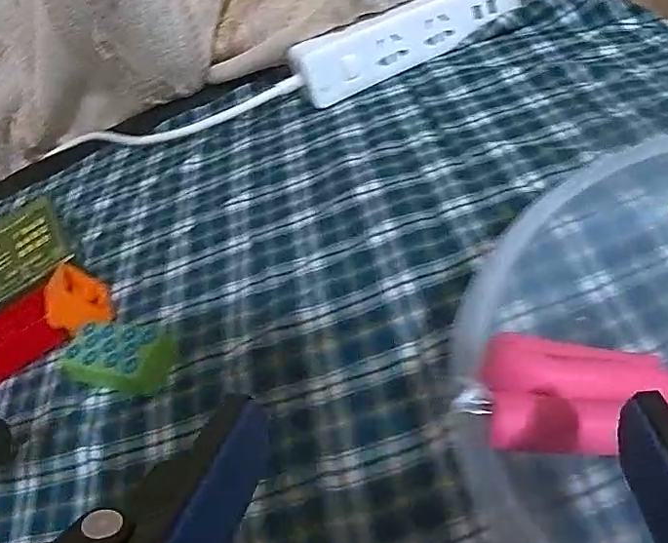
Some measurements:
the point at (600,2) camera range ... 397 mm
farther from viewpoint the point at (497,168) vs the point at (325,42) ... the point at (325,42)
the point at (330,208) / the point at (378,24) distance ... 165 mm
camera depth of the point at (378,24) ... 403 mm
farther from camera (the point at (214,369) vs the point at (439,378)) ... the point at (214,369)
estimated depth of the point at (330,208) ... 323 mm
